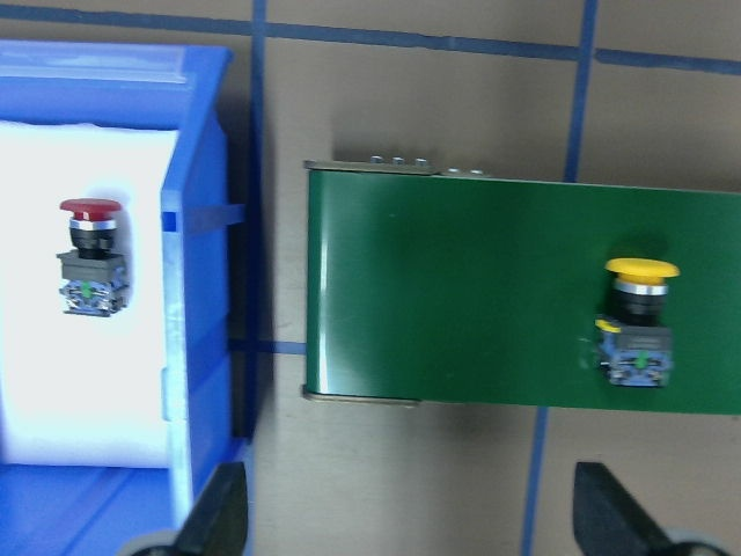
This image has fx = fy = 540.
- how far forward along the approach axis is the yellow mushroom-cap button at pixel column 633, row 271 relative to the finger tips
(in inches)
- I'd say 7.3 in.
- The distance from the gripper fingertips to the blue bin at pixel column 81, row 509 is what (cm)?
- Something like 31.6 cm.
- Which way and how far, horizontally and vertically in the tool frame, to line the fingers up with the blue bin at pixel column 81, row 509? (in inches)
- It's 8.5 in left and 4.9 in down.
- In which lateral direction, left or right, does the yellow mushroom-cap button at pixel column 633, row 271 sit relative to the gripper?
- The answer is right.
